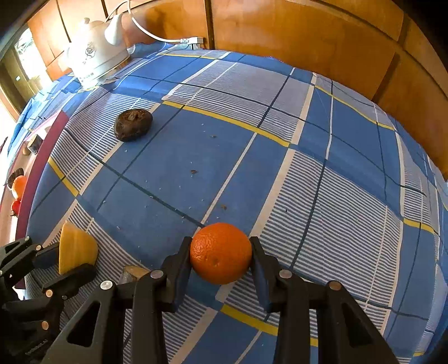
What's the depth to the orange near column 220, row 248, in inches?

4 inches

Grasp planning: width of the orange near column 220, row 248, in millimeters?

36 millimeters

